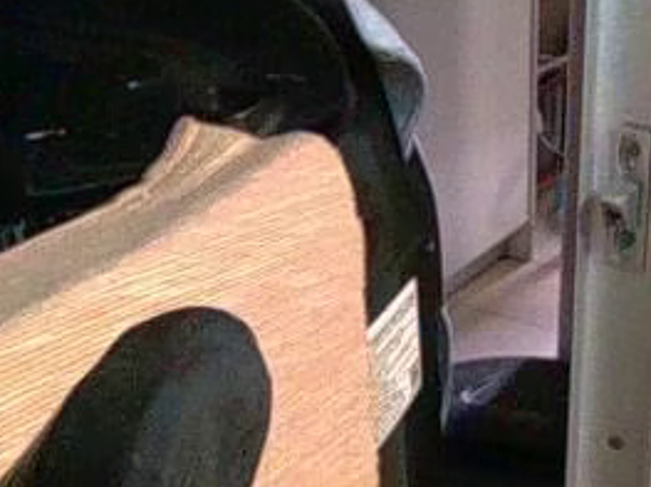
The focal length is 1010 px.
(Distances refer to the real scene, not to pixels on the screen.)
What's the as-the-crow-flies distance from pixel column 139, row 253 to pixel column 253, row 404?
roughly 13.3 centimeters
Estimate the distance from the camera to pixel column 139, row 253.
roughly 23.0 centimeters
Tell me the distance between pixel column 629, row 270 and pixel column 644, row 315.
roughly 2.1 centimeters
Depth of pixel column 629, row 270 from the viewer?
roughly 40.7 centimeters
